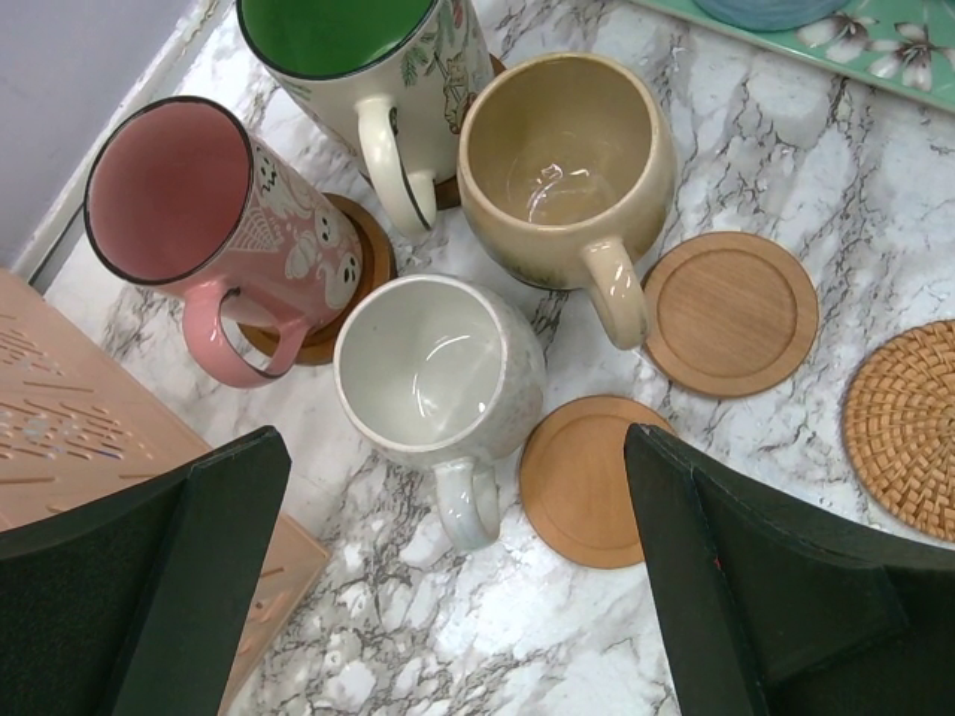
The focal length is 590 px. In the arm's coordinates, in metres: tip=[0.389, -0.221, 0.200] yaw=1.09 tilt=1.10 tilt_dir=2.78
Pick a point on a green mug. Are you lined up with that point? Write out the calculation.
Green mug: pixel (390, 73)
Spot straight below the gripper: (544, 465)
Gap right in the picture ≈ -0.046 m
Gap up in the picture ≈ 0.162 m
Picture right, in the arm's axes = (cos(yaw), sin(yaw)) = (cos(1.09), sin(1.09)) = (0.462, 0.887)
Picture up, in the arm's axes = (-sin(yaw), cos(yaw)) = (-0.887, 0.462)
Move = gap right × picture right + gap up × picture up = -0.046 × (0.462, 0.887) + 0.162 × (-0.887, 0.462) = (-0.165, 0.034) m
Goal = tip + move = (0.389, -0.221) + (-0.165, 0.034) = (0.224, -0.187) m
Length of the move = √((-0.165)² + 0.034²) = 0.168 m
Lined up (within 0.02 m)? 0.168 ≥ 0.02, so no
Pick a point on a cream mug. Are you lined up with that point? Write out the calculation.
Cream mug: pixel (439, 364)
Spot straight below the gripper: (544, 465)
Gap right in the picture ≈ -0.055 m
Gap up in the picture ≈ 0.055 m
Picture right, in the arm's axes = (cos(yaw), sin(yaw)) = (cos(1.09), sin(1.09)) = (0.462, 0.887)
Picture up, in the arm's axes = (-sin(yaw), cos(yaw)) = (-0.887, 0.462)
Move = gap right × picture right + gap up × picture up = -0.055 × (0.462, 0.887) + 0.055 × (-0.887, 0.462) = (-0.074, -0.023) m
Goal = tip + move = (0.389, -0.221) + (-0.074, -0.023) = (0.315, -0.244) m
Length of the move = √((-0.074)² + (-0.023)²) = 0.077 m
Lined up (within 0.02 m)? 0.077 ≥ 0.02, so no
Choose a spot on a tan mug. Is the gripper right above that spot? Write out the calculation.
Tan mug: pixel (569, 155)
Spot straight below the gripper: (544, 465)
Gap right in the picture ≈ 0.022 m
Gap up in the picture ≈ 0.165 m
Picture right, in the arm's axes = (cos(yaw), sin(yaw)) = (cos(1.09), sin(1.09)) = (0.462, 0.887)
Picture up, in the arm's axes = (-sin(yaw), cos(yaw)) = (-0.887, 0.462)
Move = gap right × picture right + gap up × picture up = 0.022 × (0.462, 0.887) + 0.165 × (-0.887, 0.462) = (-0.136, 0.096) m
Goal = tip + move = (0.389, -0.221) + (-0.136, 0.096) = (0.253, -0.125) m
Length of the move = √((-0.136)² + 0.096²) = 0.166 m
Lined up (within 0.02 m)? 0.166 ≥ 0.02, so no
